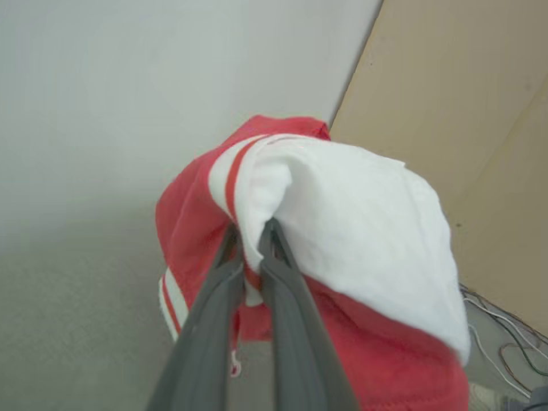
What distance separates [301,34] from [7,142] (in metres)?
0.736

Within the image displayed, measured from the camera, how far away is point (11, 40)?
320mm

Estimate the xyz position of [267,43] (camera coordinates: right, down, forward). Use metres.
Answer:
(-0.017, -0.412, 0.697)

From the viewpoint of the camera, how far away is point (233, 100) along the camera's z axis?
0.717 m

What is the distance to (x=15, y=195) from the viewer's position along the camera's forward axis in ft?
1.417

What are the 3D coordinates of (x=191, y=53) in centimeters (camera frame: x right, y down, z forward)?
(-17.1, -31.6, 55.5)

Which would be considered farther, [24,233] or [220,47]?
[220,47]

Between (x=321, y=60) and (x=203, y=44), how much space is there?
49.4cm

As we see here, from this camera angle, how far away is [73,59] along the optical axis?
39.5 centimetres

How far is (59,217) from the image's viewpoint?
51.9 centimetres

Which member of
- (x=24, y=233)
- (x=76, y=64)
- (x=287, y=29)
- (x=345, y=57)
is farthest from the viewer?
(x=345, y=57)

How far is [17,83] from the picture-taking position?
0.353m

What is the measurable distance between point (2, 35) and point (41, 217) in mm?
320

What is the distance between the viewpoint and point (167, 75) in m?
0.542

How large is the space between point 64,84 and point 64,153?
0.123 m

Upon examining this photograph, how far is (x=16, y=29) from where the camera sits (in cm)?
31.9

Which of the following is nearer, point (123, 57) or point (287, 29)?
point (123, 57)

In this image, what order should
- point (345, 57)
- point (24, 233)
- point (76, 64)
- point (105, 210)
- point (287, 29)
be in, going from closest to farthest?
point (76, 64)
point (24, 233)
point (105, 210)
point (287, 29)
point (345, 57)

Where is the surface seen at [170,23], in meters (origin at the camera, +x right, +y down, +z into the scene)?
(-0.189, -0.335, 0.483)

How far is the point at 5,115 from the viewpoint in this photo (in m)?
0.361

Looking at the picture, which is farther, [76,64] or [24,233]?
[24,233]

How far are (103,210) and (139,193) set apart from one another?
0.091 m

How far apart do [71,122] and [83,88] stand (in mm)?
64
